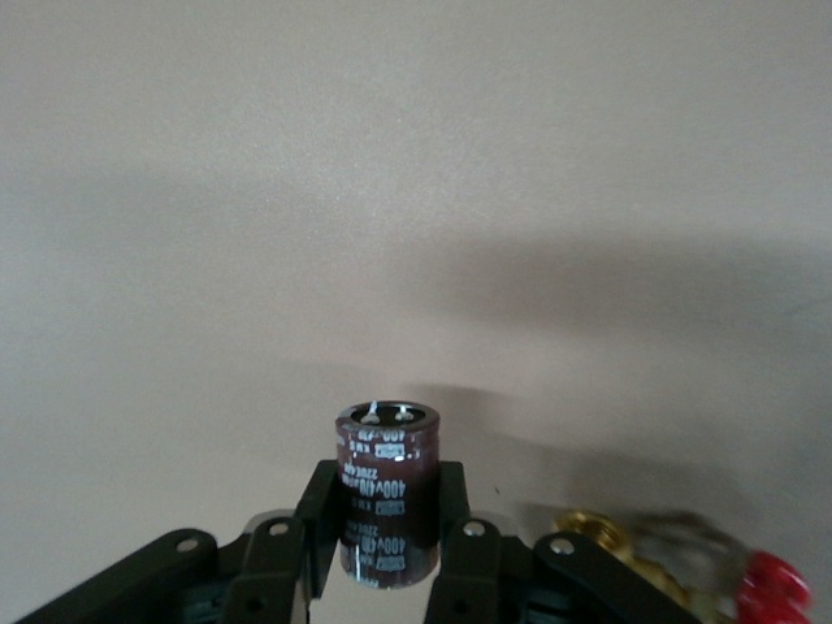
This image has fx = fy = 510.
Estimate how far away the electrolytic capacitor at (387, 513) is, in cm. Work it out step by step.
Actual span: about 5.2 cm
Edges: (387, 401), (387, 586)
Apparent span = 586 - 401 = 185 px
Distance from the camera = focal length * actual span / apparent span = 510 * 5.2 / 185 = 14.3 cm
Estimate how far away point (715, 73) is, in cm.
15.3
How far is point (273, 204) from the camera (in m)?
0.194
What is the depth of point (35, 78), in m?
0.208
